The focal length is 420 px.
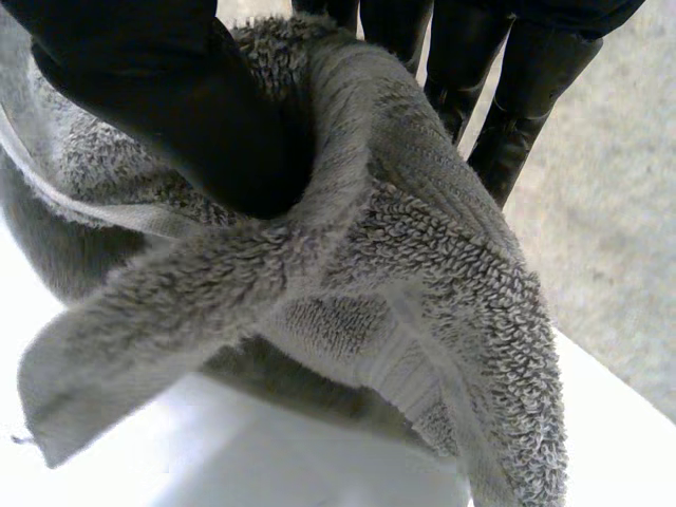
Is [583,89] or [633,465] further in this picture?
[583,89]

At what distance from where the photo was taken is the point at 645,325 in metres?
0.611

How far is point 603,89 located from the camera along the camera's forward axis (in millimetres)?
581

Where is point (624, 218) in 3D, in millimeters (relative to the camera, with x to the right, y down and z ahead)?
(421, -46, 598)

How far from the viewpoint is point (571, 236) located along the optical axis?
0.637 metres

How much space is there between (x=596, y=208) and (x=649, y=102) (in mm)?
153

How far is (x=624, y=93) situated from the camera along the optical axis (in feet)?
1.871

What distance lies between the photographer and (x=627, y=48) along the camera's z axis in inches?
22.03

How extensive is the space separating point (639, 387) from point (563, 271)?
0.675 ft

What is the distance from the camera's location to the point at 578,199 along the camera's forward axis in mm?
623

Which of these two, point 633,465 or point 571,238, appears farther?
point 571,238

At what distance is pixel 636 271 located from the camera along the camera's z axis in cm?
60.4

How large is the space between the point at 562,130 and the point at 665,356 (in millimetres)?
366

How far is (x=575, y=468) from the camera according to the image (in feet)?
1.275

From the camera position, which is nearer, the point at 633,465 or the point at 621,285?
the point at 633,465

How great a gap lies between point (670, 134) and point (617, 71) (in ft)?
0.365

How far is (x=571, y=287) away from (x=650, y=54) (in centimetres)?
33.9

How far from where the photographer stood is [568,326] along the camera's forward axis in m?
0.664

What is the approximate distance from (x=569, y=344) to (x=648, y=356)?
0.345ft

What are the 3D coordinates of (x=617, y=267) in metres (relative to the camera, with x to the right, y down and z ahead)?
(0.422, 0.027, 0.615)

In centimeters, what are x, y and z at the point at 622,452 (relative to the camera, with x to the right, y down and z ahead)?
(32.2, 22.7, 46.1)
